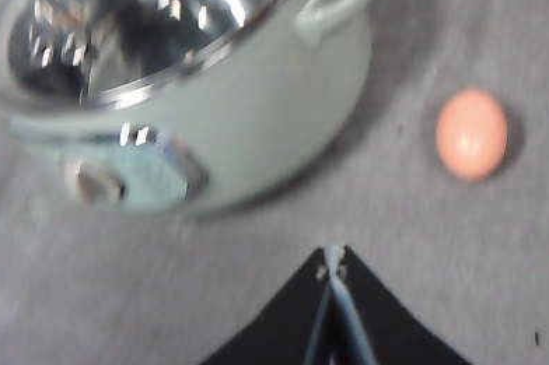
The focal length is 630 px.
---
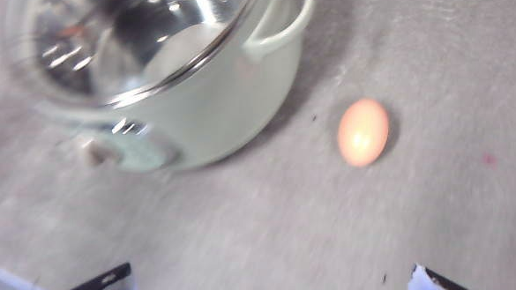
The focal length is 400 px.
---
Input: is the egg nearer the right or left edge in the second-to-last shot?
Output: right
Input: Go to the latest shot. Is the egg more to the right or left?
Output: right
